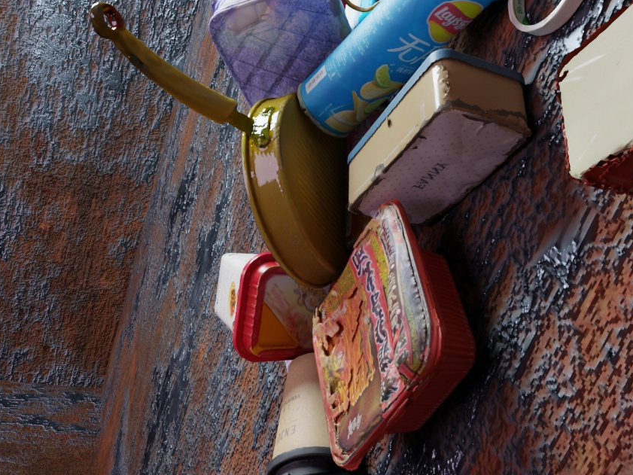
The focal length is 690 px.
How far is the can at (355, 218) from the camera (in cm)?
69.2
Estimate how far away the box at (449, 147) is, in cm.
56.1
